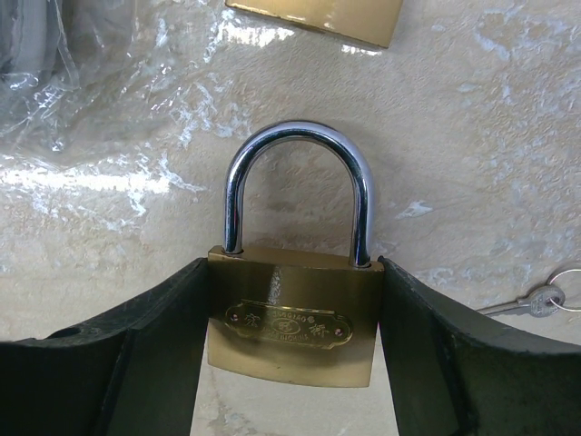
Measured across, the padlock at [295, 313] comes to 53 mm.
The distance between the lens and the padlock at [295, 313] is 125 mm.
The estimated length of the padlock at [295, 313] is 95 mm.
